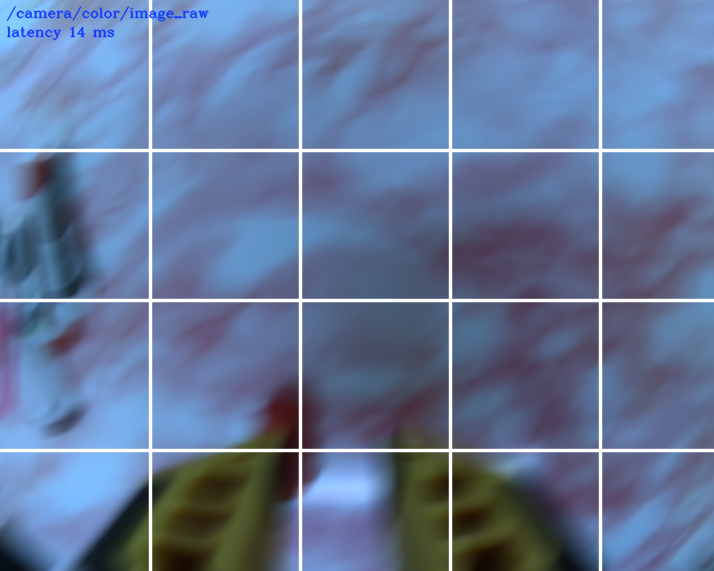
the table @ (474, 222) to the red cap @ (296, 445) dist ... 4.2 inches.
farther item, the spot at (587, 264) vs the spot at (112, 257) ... The spot at (112, 257).
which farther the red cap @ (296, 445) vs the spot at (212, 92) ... The spot at (212, 92).
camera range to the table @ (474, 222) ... 5.1 inches.
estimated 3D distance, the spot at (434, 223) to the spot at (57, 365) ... 8.9 inches.
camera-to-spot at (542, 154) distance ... 5.0 inches.
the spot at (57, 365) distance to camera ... 6.9 inches.
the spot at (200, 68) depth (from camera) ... 6.6 inches.
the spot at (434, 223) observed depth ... 5.3 inches.
